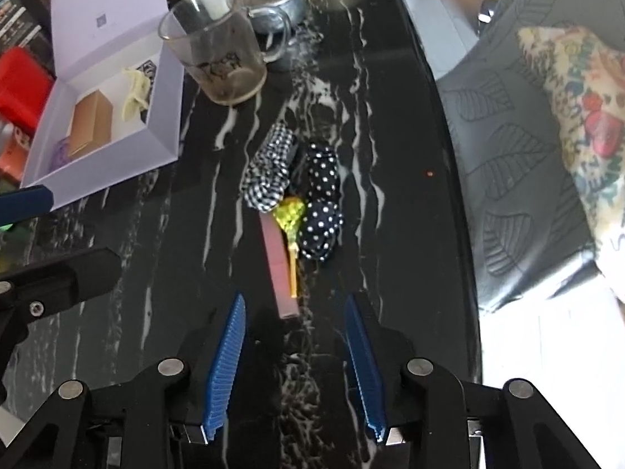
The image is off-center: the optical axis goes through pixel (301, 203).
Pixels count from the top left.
> Camera-frame coordinates of the yellow-green clip (x right, y down, z forward), in centimetres?
(-0.4, 0.8, 26.3)
> where is the pink flat bar relative to the camera? answer as x, y, z in centimetres, using x right, y down, z forward.
(-1.2, 4.6, 25.6)
